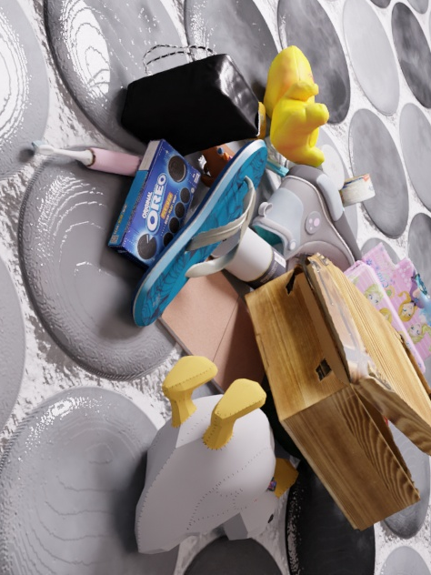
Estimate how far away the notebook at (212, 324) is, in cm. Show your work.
Edge pixels: (182, 288), (264, 378)
Actual span across the view ≈ 16.4 cm
Span in pixels = √((264 − 182)² + (378 − 288)²) = 122 px
Focal length ≈ 830 px
Depth = focal length × actual span / span in pixels = 830 × 16.4 / 122 = 111.6 cm
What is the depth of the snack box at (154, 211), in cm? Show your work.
Edge pixels: (180, 154), (133, 259)
Actual span across the view ≈ 14.1 cm
Span in pixels = √((180 − 133)² + (259 − 154)²) = 115 px
Depth = focal length × actual span / span in pixels = 830 × 14.1 / 115 = 101.8 cm
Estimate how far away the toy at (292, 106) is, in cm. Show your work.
Edge pixels: (289, 46), (306, 165)
Actual span across the view ≈ 19.1 cm
Span in pixels = √((306 − 289)² + (165 − 46)²) = 120 px
Depth = focal length × actual span / span in pixels = 830 × 19.1 / 120 = 132.1 cm
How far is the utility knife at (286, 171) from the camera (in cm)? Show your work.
Edge pixels: (266, 161), (340, 194)
Actual span across the view ≈ 12.9 cm
Span in pixels = √((340 − 266)² + (194 − 161)²) = 81 px
Depth = focal length × actual span / span in pixels = 830 × 12.9 / 81 = 132.2 cm
